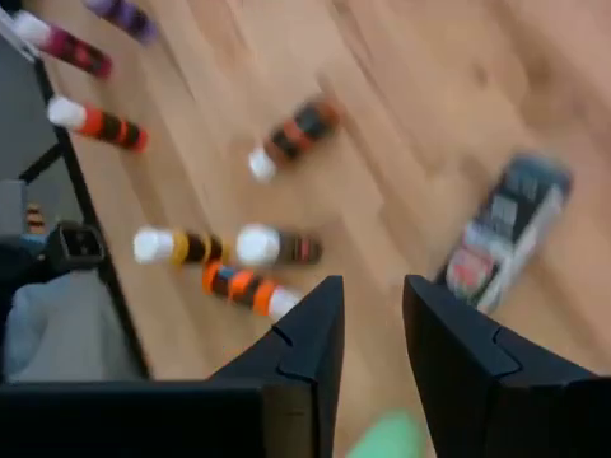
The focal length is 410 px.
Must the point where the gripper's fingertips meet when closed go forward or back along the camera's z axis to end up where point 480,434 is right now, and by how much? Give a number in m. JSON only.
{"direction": "back", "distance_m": 0.048}

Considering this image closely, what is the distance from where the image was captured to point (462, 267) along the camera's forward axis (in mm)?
294

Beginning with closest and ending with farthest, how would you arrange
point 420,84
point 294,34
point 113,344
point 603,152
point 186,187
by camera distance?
point 603,152
point 420,84
point 294,34
point 186,187
point 113,344

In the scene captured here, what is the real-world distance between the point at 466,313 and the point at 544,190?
0.243 m

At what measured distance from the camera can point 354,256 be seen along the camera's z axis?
1.251 ft

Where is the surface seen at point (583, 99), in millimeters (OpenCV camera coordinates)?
(222, -103, 307)

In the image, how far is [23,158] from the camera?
621 millimetres

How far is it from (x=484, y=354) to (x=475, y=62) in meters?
0.351

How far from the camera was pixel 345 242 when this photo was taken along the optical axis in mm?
386

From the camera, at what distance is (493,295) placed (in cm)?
29.1

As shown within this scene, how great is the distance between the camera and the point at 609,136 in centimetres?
29.8

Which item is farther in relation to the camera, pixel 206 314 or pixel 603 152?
pixel 206 314

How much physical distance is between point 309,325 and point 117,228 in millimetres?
495

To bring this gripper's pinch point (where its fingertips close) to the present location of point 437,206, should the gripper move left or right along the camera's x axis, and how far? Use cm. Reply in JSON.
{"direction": "right", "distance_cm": 9.5}

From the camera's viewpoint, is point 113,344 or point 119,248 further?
point 113,344

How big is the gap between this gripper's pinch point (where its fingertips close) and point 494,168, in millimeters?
273

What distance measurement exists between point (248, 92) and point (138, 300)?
267 millimetres

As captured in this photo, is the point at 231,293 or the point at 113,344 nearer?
the point at 231,293

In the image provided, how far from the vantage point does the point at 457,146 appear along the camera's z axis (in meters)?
0.348

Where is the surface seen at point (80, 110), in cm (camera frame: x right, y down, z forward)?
(-22.5, -12.0, 43.5)

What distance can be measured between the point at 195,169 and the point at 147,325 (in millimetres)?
183

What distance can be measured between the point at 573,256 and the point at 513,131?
112 millimetres

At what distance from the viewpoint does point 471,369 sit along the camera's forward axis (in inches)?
2.44

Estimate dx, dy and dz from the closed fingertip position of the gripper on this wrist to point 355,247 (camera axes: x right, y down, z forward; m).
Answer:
(0.027, 0.000, 0.274)

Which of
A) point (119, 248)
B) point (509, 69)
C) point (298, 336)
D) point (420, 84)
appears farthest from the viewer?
point (119, 248)

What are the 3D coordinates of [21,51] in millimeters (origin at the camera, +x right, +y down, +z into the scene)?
(-413, -260, 635)

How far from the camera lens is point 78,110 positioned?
43.2 cm
